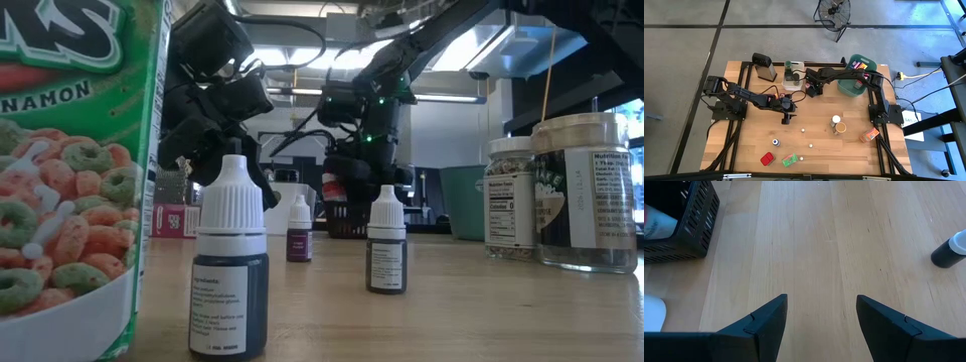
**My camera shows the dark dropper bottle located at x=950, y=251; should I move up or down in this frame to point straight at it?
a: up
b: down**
a

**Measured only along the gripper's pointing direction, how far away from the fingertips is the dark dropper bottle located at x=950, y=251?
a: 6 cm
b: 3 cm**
b

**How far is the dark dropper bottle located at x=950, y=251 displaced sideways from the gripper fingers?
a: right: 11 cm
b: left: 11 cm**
a

